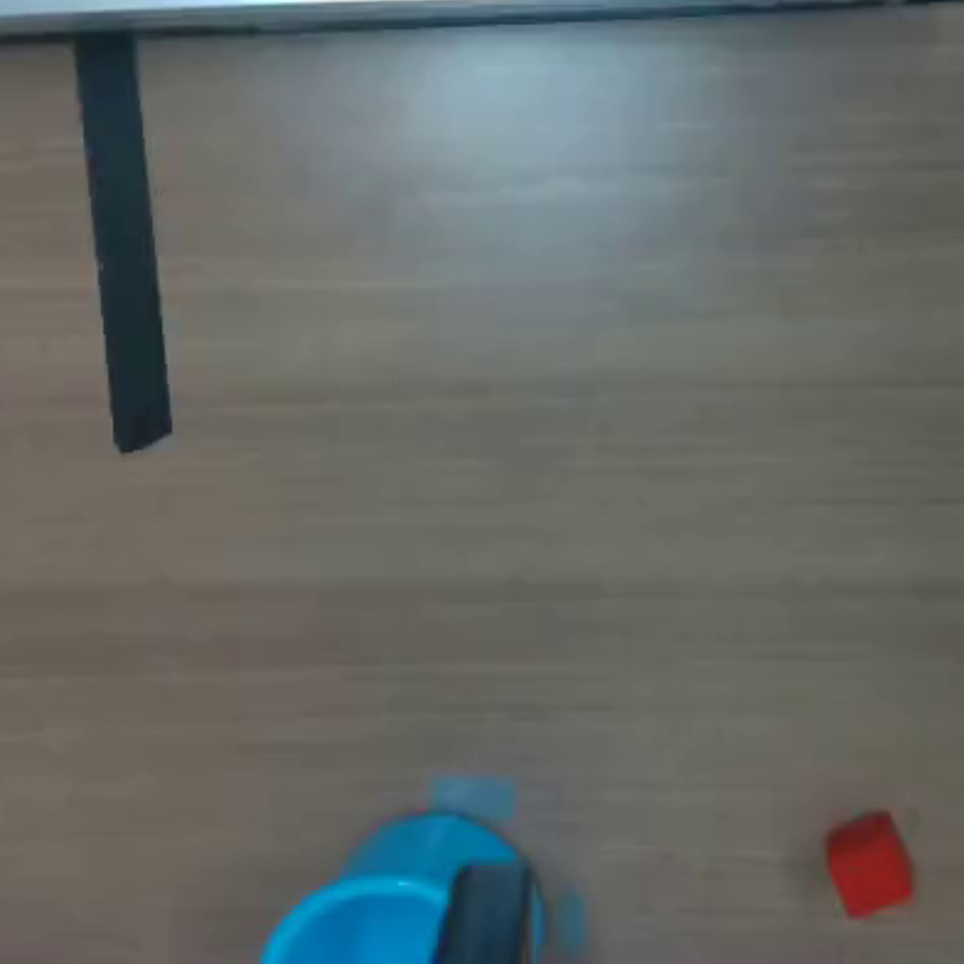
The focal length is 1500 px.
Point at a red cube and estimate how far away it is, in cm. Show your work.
Location: (869, 864)
Edge pixels: (831, 877), (906, 851)
Size in pixels = √((906 − 831)² + (877 − 851)²) = 79 px
Physical size ≈ 2.9 cm
Distance = focal length × physical size / size in pixels = 1500 × 2.9 / 79 = 55.1 cm
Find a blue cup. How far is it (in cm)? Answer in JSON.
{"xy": [377, 925], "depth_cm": 60.0}
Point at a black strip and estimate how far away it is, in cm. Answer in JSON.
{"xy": [104, 55], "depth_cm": 56.6}
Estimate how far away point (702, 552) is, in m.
0.574
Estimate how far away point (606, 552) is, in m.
0.578
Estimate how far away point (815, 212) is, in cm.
55.1
